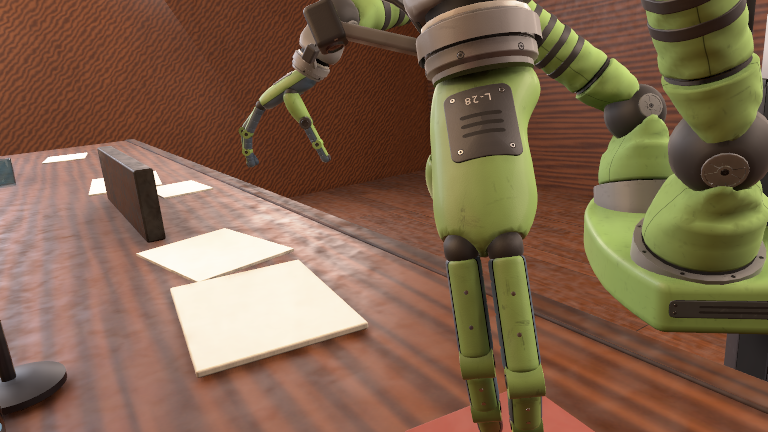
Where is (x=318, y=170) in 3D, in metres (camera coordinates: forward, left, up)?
(5.176, 0.621, 0.431)

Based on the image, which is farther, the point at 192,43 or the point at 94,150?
the point at 192,43

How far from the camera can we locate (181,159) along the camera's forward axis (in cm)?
234.8

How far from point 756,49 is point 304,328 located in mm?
3498

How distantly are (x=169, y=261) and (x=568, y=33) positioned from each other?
90.0 centimetres

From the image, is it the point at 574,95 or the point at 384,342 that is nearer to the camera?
the point at 384,342

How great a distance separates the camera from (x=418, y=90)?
5645 mm

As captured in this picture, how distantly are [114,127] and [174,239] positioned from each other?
11.259ft

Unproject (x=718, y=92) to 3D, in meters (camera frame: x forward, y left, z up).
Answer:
(0.627, -0.384, 0.142)

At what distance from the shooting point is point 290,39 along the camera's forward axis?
4788mm

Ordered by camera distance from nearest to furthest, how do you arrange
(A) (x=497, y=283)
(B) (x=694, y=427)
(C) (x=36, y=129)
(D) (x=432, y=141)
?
1. (A) (x=497, y=283)
2. (D) (x=432, y=141)
3. (B) (x=694, y=427)
4. (C) (x=36, y=129)

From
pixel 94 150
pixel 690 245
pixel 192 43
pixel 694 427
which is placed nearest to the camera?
pixel 694 427

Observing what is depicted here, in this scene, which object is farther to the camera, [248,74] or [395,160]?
[395,160]

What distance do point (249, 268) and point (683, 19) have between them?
75.3 centimetres

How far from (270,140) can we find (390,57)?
149.2cm

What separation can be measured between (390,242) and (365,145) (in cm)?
443.2

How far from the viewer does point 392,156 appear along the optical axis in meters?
5.617

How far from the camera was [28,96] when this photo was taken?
381.6 centimetres

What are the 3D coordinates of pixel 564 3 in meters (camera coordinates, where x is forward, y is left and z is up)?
(4.140, -1.368, 1.611)

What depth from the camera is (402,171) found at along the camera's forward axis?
572.2 cm

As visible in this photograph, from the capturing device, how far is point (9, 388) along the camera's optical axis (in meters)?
0.603

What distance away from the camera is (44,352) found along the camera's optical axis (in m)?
0.726

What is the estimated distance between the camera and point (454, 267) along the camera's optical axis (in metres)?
0.258
